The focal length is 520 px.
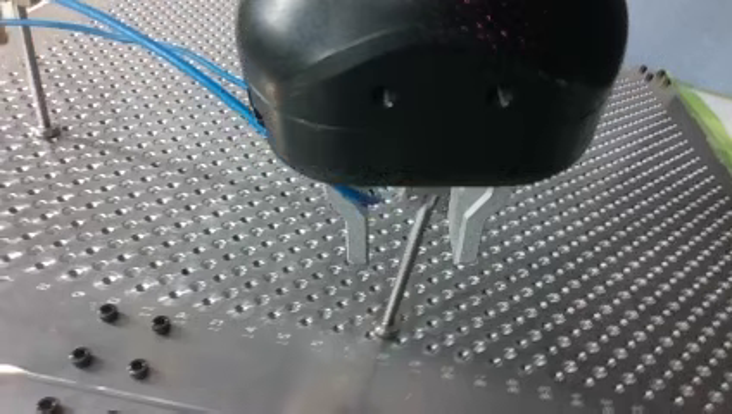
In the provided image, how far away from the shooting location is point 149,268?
33.1cm

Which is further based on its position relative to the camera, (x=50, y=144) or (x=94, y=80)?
(x=94, y=80)

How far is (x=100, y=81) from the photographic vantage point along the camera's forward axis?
0.49m

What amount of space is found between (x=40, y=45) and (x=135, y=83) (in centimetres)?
11.1

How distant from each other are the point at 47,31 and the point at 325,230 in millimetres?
385

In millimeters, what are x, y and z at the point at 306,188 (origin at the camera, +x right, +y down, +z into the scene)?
(-52, -24, 425)

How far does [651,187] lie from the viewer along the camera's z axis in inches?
21.47

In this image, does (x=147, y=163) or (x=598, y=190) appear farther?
(x=598, y=190)

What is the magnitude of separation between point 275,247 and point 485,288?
153 mm

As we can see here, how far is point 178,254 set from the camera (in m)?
0.35

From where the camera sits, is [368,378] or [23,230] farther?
[23,230]

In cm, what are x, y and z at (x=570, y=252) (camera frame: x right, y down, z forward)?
(16.4, 2.8, 43.2)

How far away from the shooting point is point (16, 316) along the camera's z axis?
0.29 m

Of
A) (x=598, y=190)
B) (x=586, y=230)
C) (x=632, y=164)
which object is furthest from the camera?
(x=632, y=164)

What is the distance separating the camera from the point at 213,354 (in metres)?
0.29

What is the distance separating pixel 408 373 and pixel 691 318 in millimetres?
240

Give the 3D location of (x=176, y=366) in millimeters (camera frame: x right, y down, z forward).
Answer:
(-104, 80, 284)

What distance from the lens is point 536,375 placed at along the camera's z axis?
1.076ft

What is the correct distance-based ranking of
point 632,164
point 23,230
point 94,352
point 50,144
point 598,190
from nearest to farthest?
point 94,352, point 23,230, point 50,144, point 598,190, point 632,164

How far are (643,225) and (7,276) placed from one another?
0.50 metres

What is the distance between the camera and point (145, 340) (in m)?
0.29

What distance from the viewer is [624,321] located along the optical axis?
1.258ft
